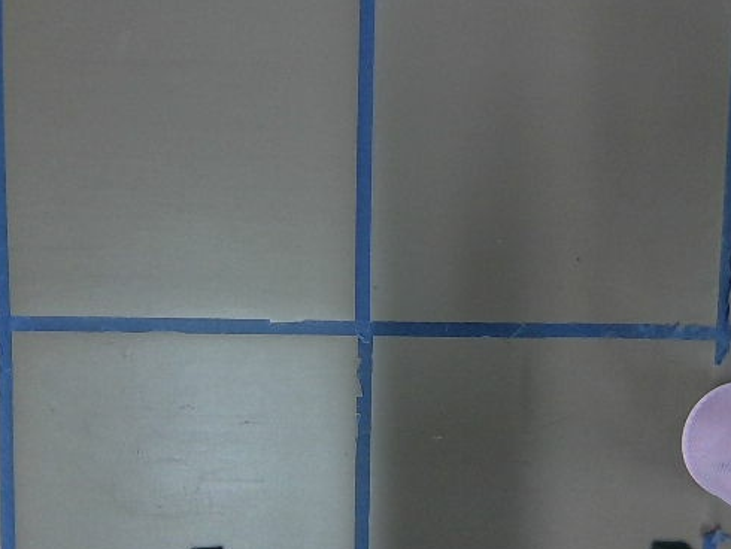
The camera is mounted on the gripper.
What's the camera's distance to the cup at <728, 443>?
404 mm

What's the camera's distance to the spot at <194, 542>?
467 mm

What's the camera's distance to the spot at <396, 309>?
461 mm

